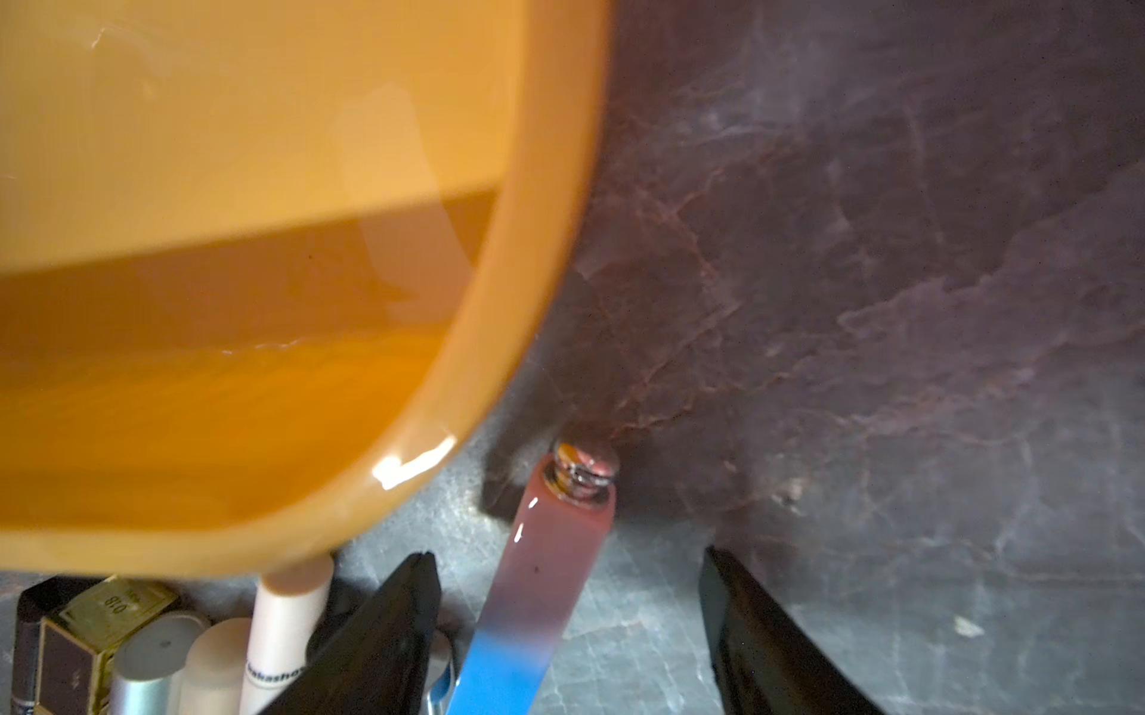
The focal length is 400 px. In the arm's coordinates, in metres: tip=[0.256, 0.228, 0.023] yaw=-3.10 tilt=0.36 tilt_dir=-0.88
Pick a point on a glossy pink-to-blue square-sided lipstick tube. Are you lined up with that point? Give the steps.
Glossy pink-to-blue square-sided lipstick tube: pixel (545, 575)
Spot straight below the gripper: (567, 578)
Gap right in the image ≈ -0.004 m
Gap up in the image ≈ 0.004 m
Image right, in the arm's axes = (cos(yaw), sin(yaw)) = (cos(-3.10), sin(-3.10)) = (-0.999, -0.042)
Image up, in the arm's axes = (-sin(yaw), cos(yaw)) = (0.042, -0.999)
Move = gap right × image right + gap up × image up = -0.004 × (-0.999, -0.042) + 0.004 × (0.042, -0.999) = (0.004, -0.004) m
Goal = tip + move = (0.256, 0.228) + (0.004, -0.004) = (0.260, 0.224) m
Length of the move = √(0.004² + (-0.004)²) = 0.006 m
Lined up (within 0.02 m)? 0.006 < 0.02, so yes
